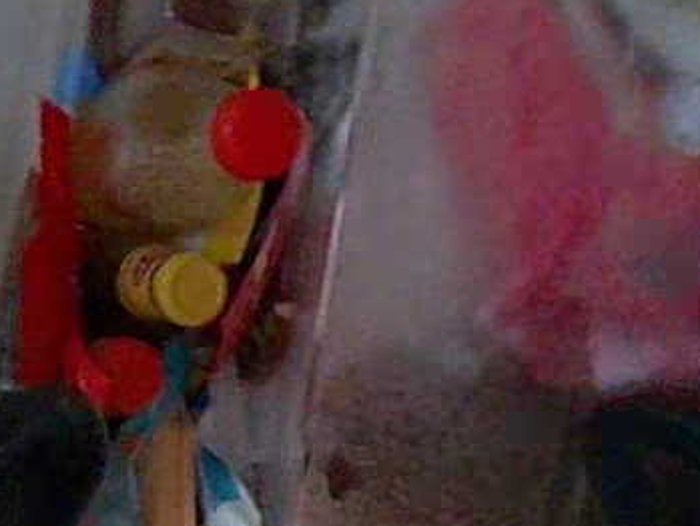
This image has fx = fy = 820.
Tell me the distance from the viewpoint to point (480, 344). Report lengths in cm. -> 10.9 cm
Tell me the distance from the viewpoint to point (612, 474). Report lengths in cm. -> 9.2 cm
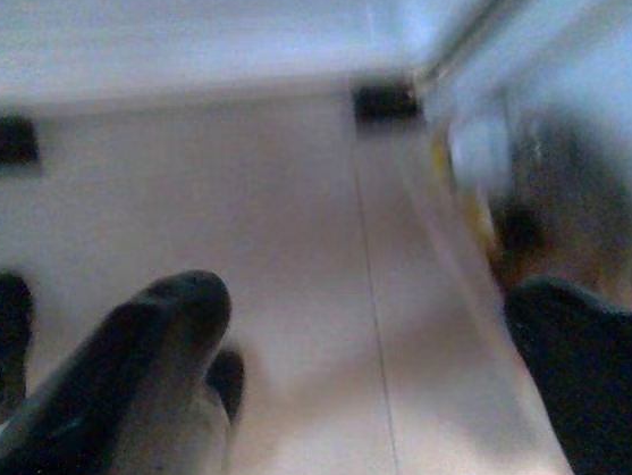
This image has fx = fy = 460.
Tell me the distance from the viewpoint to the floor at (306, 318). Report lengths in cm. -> 62.2 cm
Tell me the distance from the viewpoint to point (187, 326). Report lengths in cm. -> 8.2 cm
